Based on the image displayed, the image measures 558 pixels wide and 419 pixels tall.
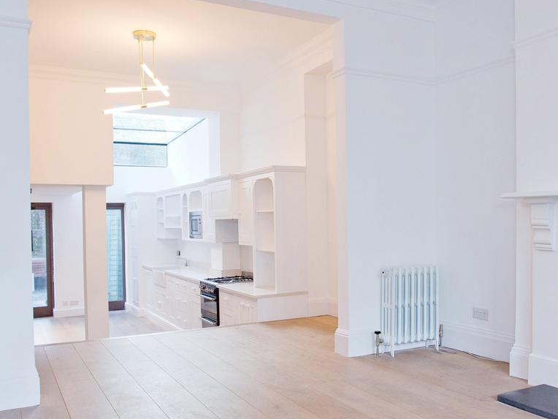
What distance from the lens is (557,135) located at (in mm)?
3691

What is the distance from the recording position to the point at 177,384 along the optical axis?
4.16 meters

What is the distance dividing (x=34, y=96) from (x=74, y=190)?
1.67 metres

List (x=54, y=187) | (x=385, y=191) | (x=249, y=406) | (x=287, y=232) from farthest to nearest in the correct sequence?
(x=54, y=187) > (x=287, y=232) > (x=385, y=191) > (x=249, y=406)

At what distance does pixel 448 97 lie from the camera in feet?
16.4

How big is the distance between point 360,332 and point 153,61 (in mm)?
4477

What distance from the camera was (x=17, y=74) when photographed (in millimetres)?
3848

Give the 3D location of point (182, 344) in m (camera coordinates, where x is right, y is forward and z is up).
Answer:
(-0.82, 5.40, -1.18)

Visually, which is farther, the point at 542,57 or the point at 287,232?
the point at 287,232

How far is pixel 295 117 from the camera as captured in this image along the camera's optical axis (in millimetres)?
7239

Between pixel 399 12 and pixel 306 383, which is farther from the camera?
pixel 399 12

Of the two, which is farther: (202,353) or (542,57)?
(202,353)

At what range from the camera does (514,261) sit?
430cm

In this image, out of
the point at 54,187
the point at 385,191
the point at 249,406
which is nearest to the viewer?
the point at 249,406

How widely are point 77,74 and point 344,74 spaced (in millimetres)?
4463

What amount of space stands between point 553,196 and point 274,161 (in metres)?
4.68

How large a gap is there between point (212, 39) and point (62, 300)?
731cm

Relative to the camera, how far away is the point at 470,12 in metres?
4.70

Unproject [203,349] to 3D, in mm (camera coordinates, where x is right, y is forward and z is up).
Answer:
(-614, 5174, -1176)

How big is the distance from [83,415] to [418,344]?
2641mm

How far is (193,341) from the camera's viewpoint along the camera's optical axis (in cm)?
554

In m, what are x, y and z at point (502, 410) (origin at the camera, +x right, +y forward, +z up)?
(1.30, 3.34, -1.17)

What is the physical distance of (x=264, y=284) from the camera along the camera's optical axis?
284 inches
